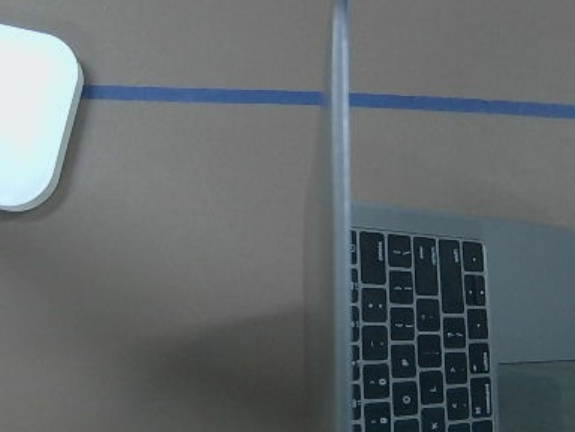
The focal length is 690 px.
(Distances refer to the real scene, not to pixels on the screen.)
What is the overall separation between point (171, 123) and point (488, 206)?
0.721 ft

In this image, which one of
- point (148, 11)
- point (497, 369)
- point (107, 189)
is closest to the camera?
point (497, 369)

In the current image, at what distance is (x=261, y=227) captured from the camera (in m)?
0.46

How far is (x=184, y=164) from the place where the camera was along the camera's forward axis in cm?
46.6

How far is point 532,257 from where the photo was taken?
17.75 inches

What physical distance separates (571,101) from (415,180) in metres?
0.13

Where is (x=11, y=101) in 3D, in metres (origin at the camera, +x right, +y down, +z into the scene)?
(-0.174, -0.072, 0.445)

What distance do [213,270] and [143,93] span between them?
13.0 cm

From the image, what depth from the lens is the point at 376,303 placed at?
16.16 inches

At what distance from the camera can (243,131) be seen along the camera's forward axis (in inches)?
18.63

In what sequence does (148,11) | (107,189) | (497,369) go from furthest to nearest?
(148,11), (107,189), (497,369)

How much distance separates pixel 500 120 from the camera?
19.07 inches

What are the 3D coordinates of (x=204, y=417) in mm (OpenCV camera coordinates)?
(-52, 126, 426)

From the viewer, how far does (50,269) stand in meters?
0.44

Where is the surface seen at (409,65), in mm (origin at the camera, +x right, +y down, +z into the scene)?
(84, -104, 491)

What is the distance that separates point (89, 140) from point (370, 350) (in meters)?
0.23

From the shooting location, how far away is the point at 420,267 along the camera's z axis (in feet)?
1.41

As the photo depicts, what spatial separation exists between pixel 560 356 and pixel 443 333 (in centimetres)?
8.3

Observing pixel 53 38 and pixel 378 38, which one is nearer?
pixel 53 38

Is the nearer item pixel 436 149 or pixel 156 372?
pixel 156 372

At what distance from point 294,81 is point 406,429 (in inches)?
9.47

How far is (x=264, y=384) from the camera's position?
16.92 inches

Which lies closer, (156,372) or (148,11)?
(156,372)
